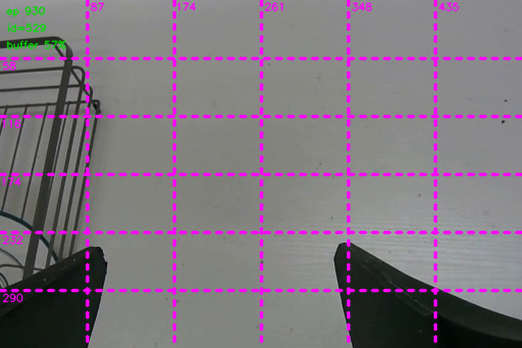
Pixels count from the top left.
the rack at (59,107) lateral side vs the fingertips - left
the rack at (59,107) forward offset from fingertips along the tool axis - 234 millimeters
